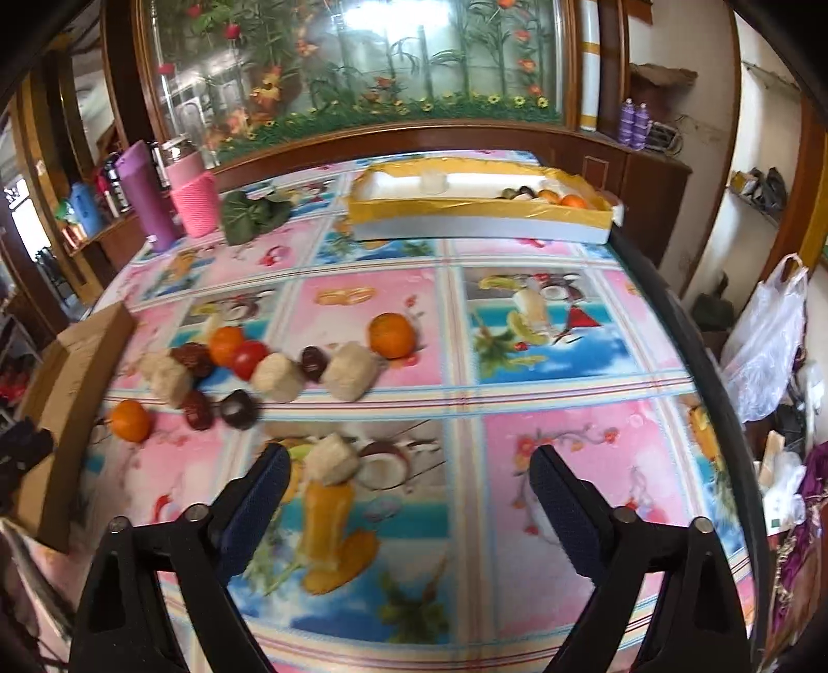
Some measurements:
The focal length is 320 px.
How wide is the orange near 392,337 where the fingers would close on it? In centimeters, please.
3.1 centimetres

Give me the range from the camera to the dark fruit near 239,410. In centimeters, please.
17.9 centimetres

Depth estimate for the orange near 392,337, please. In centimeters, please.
20.1 centimetres

